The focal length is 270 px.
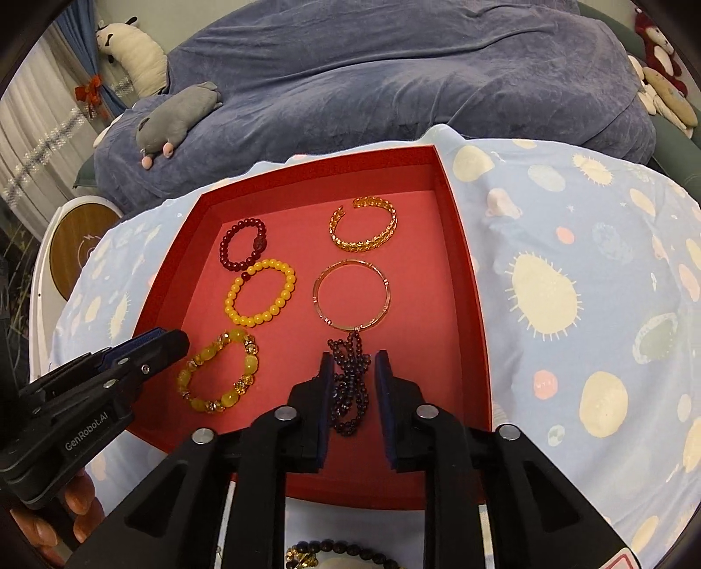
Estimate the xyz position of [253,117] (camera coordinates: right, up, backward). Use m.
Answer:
(-0.305, 0.550, -0.672)

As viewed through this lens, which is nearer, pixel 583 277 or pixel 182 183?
pixel 583 277

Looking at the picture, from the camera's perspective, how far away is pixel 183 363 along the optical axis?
0.195m

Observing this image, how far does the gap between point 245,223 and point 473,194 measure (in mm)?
226

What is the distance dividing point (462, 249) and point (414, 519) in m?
0.156

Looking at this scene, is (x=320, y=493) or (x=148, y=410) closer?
(x=320, y=493)

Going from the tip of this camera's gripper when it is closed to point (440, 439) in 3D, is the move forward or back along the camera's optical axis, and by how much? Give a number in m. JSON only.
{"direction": "back", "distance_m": 0.064}

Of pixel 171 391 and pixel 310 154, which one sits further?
pixel 310 154

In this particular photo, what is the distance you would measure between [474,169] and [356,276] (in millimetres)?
154

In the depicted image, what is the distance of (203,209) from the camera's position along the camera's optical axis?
0.251 m

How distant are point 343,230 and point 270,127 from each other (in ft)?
2.098

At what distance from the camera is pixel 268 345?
0.189 metres

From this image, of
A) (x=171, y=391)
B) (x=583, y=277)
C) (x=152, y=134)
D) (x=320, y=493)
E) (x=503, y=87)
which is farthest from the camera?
(x=152, y=134)

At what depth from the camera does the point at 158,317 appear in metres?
0.191

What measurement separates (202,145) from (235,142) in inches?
5.71

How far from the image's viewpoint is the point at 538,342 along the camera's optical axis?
0.140 metres

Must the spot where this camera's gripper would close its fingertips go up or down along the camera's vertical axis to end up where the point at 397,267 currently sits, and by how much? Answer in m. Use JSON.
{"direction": "up", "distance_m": 0.056}

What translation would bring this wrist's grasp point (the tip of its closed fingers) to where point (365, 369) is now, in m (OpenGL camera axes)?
(0.007, -0.009, -0.032)

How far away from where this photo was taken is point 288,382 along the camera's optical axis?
0.560 ft

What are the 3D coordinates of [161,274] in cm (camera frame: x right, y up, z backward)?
(-16.8, 1.8, -19.8)

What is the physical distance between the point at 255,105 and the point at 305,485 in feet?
3.372

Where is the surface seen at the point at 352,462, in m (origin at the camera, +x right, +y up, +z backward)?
(0.000, -0.096, -0.135)

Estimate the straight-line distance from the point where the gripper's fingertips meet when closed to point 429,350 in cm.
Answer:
5.6

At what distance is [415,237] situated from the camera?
0.681ft

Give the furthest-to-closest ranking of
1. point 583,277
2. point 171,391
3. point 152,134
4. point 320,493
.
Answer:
point 152,134 → point 171,391 → point 583,277 → point 320,493

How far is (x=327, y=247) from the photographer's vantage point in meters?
0.224

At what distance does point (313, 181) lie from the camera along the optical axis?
0.766 ft
